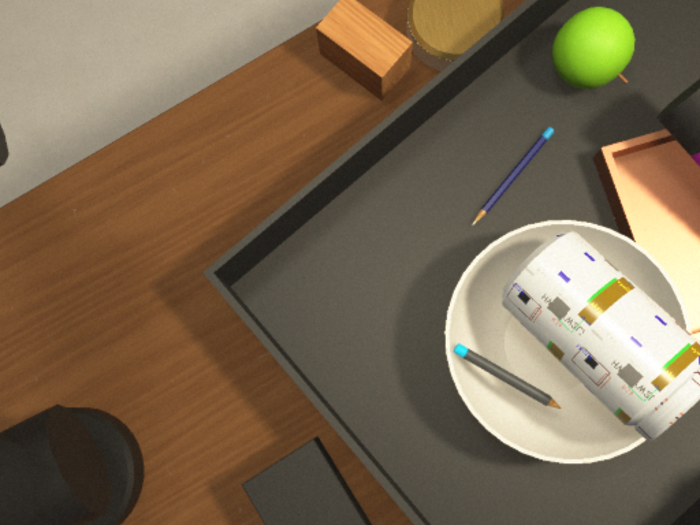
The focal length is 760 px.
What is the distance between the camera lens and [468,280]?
0.613m

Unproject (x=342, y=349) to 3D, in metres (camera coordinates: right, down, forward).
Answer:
(-0.006, 0.075, 0.656)

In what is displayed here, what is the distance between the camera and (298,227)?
67.2cm

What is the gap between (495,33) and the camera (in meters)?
0.627

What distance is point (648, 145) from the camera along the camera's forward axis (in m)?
0.667

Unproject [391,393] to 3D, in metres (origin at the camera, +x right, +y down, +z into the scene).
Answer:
(0.035, 0.111, 0.648)

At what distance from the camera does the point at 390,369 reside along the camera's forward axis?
65.1 centimetres

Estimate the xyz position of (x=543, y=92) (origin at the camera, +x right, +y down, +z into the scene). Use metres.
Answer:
(0.174, -0.153, 0.692)

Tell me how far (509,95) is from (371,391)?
292 mm

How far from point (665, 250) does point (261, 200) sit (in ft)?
1.158

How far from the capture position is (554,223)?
2.005 ft

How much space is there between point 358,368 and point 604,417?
0.669 feet

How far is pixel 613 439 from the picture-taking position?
59.4 cm

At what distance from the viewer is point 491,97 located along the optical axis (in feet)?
2.273

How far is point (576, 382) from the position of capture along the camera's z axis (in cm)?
64.1
